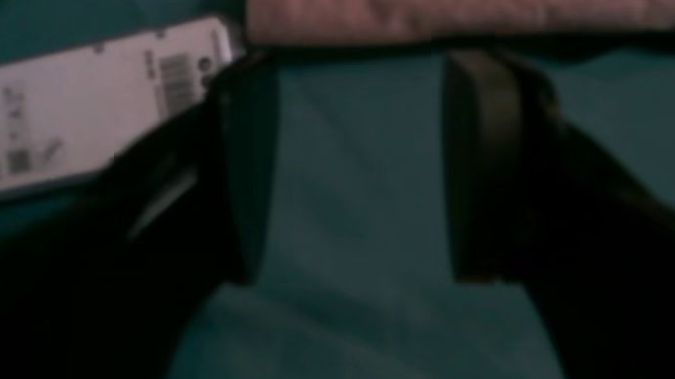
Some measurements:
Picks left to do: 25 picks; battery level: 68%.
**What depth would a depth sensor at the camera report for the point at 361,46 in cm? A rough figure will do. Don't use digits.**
Twenty centimetres.

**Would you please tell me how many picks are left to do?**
There are 25 picks left to do.

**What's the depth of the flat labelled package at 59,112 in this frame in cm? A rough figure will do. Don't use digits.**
Twenty centimetres.

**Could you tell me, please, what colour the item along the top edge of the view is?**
It looks pinkish-brown.

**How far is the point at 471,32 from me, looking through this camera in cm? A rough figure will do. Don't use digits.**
Nineteen centimetres.

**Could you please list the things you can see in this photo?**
I can see a pale, flat item with printed labels, part of something pinkish at the top, a teal surface and two dark gripper fingers.

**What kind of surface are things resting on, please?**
A dark teal, cloth-like surface

